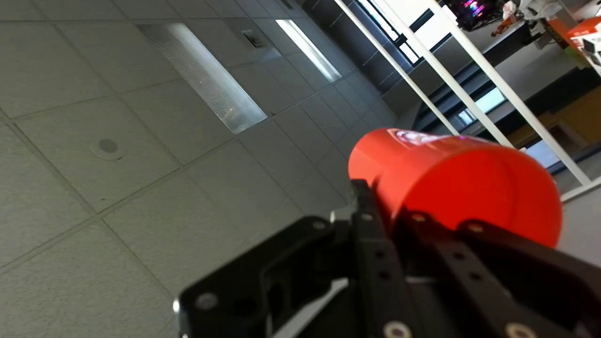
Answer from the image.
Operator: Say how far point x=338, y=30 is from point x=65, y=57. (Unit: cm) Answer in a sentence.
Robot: The direct distance between point x=338, y=30 and point x=65, y=57 works out to 483.4 cm.
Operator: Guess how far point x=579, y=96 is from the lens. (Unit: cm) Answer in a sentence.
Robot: Point x=579, y=96 appears at a camera distance of 406.0 cm.
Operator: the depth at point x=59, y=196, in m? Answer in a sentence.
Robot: In this image, the depth of point x=59, y=196 is roughly 1.553 m.
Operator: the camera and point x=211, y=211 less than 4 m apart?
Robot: Yep.
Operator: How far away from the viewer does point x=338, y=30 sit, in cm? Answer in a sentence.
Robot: The distance from the camera to point x=338, y=30 is 603.5 cm.
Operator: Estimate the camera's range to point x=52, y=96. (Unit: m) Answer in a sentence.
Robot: The camera is separated from point x=52, y=96 by 1.820 m.
